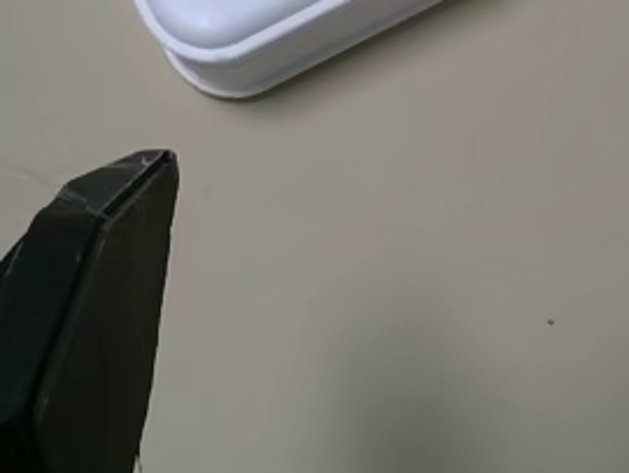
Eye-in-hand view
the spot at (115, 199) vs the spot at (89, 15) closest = the spot at (115, 199)
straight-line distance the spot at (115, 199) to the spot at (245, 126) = 11.5 cm
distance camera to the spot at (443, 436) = 20.1 cm
